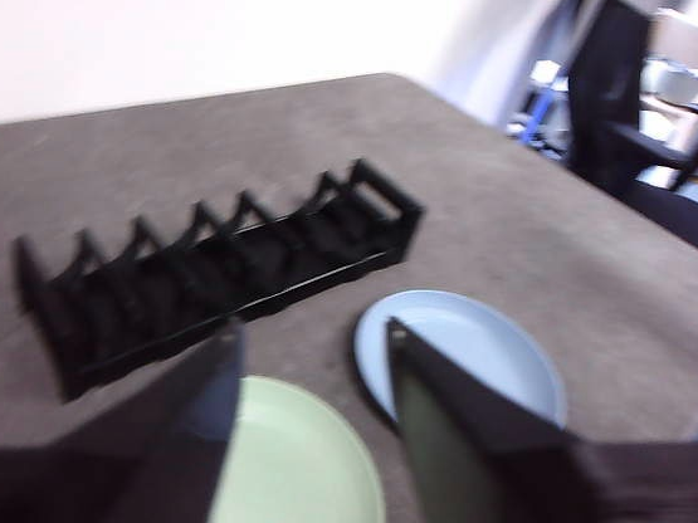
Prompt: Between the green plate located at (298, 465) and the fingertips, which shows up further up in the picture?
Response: The fingertips.

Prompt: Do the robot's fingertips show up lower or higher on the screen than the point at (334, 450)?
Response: Higher.

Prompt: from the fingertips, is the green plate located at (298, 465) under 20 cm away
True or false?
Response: False.

